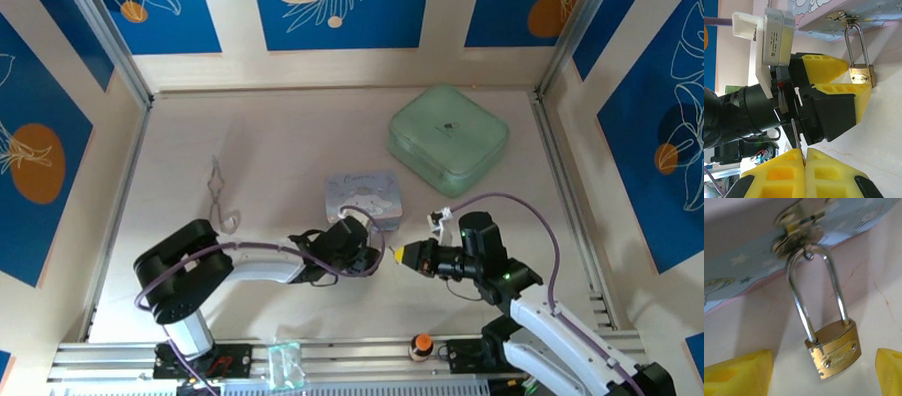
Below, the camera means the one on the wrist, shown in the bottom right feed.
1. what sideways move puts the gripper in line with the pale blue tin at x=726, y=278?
3.8 cm left
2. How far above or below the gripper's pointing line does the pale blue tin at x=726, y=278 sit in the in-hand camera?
5.2 cm up
